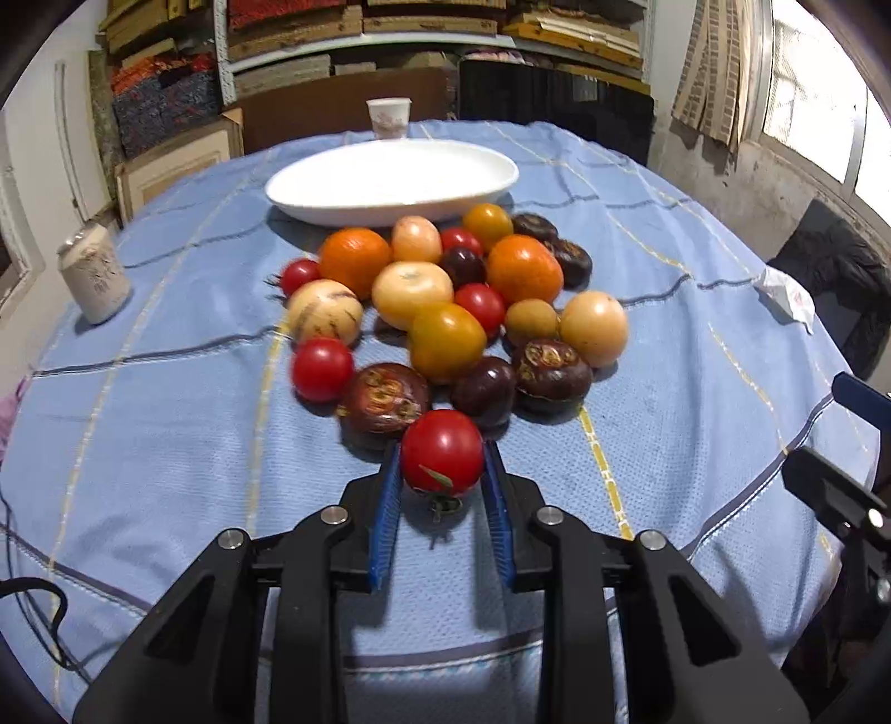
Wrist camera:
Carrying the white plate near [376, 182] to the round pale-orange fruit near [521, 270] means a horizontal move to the right in the frame.
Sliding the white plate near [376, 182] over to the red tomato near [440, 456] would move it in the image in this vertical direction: down.
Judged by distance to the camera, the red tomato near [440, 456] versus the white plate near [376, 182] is closer.
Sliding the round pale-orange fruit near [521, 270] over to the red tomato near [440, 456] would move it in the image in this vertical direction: down.
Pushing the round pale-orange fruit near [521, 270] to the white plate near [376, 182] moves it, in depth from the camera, farther
